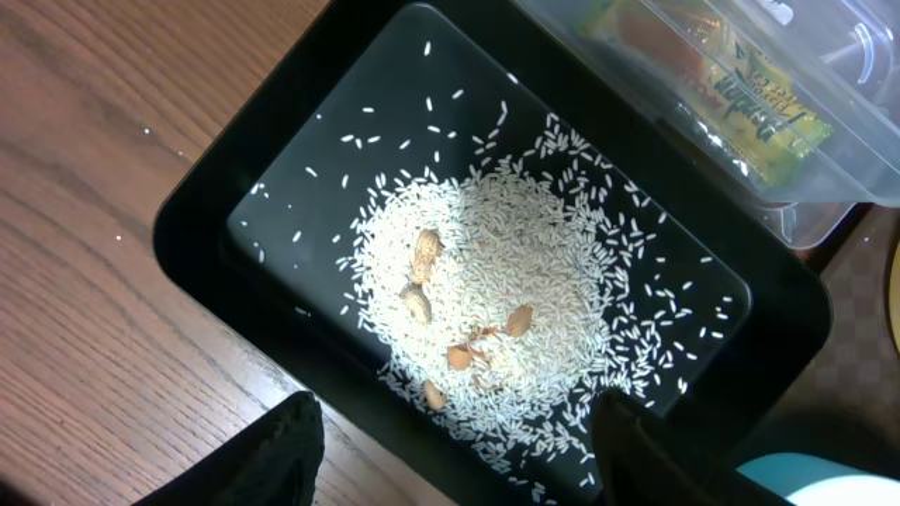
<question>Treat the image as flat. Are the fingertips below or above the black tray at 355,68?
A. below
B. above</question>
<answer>A</answer>
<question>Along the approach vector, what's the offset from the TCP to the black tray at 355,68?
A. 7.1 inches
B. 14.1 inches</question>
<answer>A</answer>
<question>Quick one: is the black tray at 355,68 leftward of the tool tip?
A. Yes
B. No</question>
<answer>A</answer>
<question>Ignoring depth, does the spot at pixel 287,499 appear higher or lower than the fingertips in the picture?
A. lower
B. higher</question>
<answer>A</answer>
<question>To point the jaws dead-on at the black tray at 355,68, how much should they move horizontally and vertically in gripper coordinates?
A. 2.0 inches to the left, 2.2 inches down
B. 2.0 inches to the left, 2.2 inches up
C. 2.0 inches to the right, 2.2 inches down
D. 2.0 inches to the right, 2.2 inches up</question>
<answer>B</answer>
